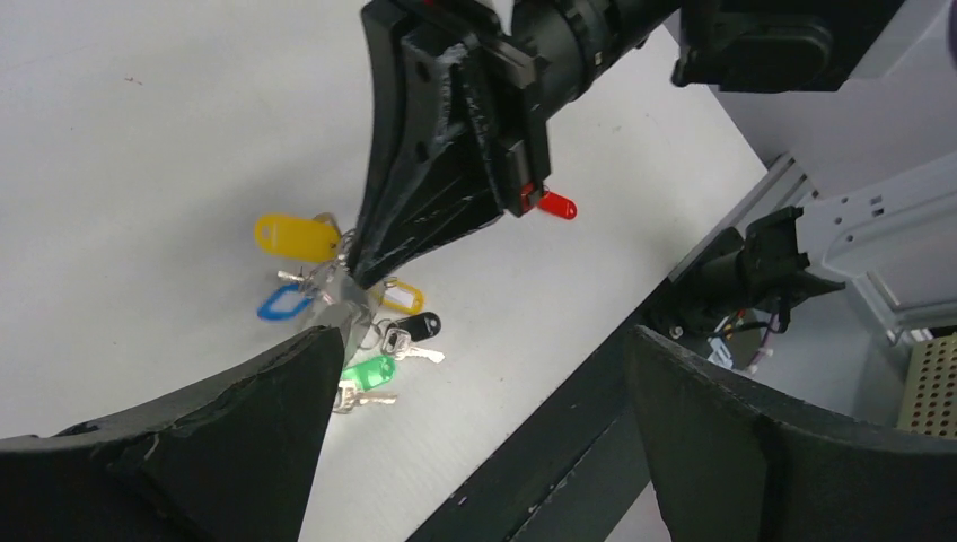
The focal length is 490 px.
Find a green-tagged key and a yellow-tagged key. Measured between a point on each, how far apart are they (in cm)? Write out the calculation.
Green-tagged key: at (370, 373), depth ~ 36.6 cm
Yellow-tagged key: at (293, 237), depth ~ 25.4 cm
Gap in the image plane ~ 9.3 cm
Depth gap = 36.6 - 25.4 = 11.2 cm
Total distance = sqrt(gap in the image plane**2 + depth gap**2) = sqrt(9.3**2 + 11.2**2) = 14.6 cm
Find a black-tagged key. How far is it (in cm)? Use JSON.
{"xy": [423, 324], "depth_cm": 40.6}
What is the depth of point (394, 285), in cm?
40.3
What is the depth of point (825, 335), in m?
0.634
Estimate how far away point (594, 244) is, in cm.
50.9
